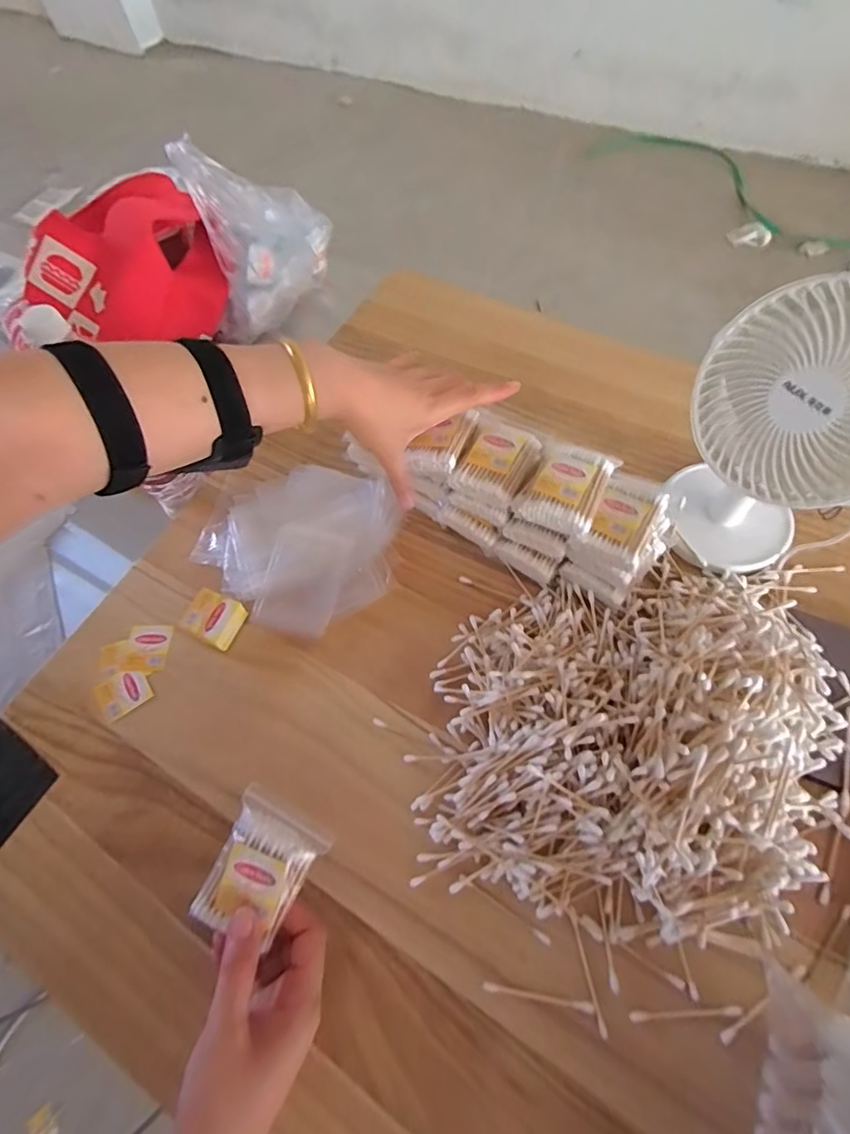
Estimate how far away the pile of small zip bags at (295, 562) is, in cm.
50.0
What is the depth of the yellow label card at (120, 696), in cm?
46.1
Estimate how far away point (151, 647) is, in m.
0.477
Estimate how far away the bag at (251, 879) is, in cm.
33.3
